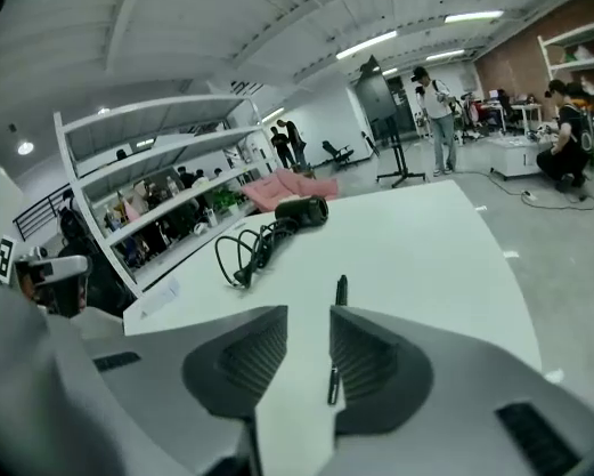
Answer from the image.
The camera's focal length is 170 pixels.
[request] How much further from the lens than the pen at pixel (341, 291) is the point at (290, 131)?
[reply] about 3.74 m
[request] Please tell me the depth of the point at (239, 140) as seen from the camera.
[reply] about 2.09 m
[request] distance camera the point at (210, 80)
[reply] about 1.80 m
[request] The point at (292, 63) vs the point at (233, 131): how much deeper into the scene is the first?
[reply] about 1.06 m
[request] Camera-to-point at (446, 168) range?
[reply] about 2.03 m
